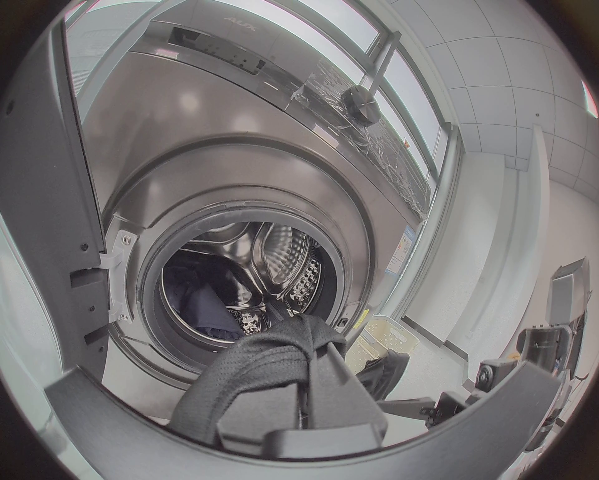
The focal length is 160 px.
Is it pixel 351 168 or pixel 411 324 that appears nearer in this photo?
pixel 351 168

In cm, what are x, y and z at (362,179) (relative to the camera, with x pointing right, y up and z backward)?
(9.2, 8.7, -22.0)

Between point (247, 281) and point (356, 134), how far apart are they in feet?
1.638

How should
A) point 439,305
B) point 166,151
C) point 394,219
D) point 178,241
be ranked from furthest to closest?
point 439,305 > point 394,219 > point 178,241 > point 166,151

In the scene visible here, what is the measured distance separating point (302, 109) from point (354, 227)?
0.182 m

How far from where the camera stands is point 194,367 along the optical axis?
0.657 feet

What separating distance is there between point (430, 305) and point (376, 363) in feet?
6.022

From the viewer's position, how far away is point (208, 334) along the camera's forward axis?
11.39 inches

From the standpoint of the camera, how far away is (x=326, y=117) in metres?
0.166

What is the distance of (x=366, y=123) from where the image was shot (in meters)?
0.185

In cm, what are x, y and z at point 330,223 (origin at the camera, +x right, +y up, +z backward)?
(4.6, 2.3, -23.2)

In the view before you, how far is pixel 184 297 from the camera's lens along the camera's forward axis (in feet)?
1.073

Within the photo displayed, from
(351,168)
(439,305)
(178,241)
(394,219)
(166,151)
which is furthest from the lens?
(439,305)

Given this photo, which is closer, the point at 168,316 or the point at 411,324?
the point at 168,316

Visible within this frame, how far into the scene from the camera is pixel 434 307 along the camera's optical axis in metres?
1.563

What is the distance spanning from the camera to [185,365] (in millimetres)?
192

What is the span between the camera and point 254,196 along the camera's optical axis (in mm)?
175

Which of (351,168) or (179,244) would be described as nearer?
(179,244)

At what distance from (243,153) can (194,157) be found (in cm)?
5.1

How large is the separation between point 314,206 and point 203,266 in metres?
0.399

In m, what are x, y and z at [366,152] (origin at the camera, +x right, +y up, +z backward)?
(0.095, 0.123, -0.203)

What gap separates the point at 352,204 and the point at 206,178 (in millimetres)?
193

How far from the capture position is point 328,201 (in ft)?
0.714
